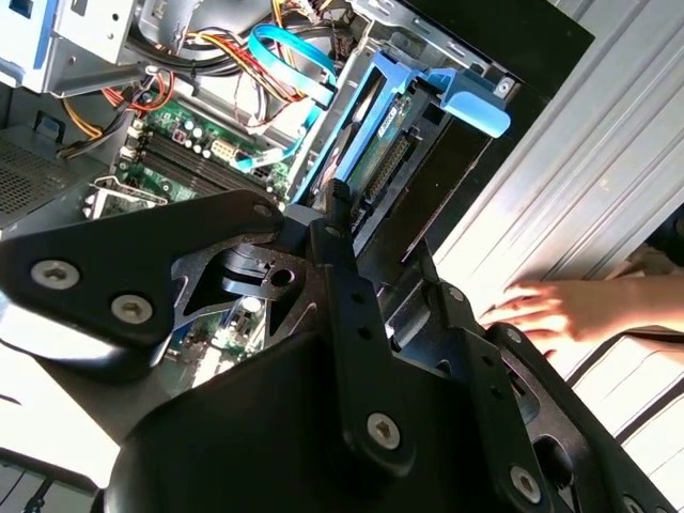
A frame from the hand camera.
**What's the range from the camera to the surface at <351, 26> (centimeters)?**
Approximately 32.9 cm

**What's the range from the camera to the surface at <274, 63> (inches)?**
Approximately 8.5 in

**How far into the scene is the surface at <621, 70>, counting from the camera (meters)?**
Approximately 0.380 m

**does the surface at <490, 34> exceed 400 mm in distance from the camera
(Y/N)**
N

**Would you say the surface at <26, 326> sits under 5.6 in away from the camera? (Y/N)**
Y

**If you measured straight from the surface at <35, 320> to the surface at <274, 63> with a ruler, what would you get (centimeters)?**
Approximately 18.9 cm

